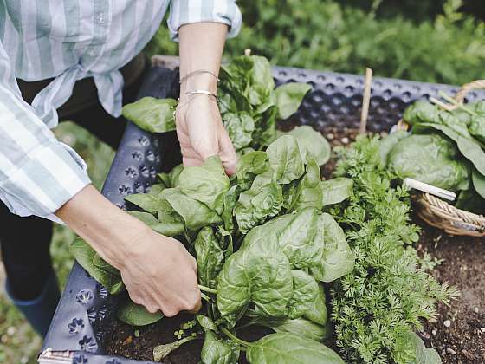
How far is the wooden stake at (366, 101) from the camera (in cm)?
136.8
